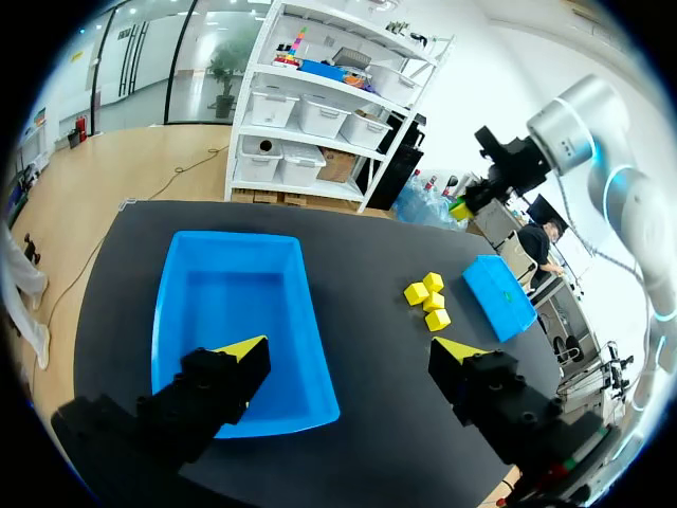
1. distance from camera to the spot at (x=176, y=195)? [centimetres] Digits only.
119.5
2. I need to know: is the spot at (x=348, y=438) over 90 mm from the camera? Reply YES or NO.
YES
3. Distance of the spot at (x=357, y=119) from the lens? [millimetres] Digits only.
1287
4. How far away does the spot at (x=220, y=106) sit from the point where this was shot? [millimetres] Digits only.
1822
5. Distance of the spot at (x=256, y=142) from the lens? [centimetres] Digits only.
121.9
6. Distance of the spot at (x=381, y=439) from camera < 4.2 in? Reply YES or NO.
NO
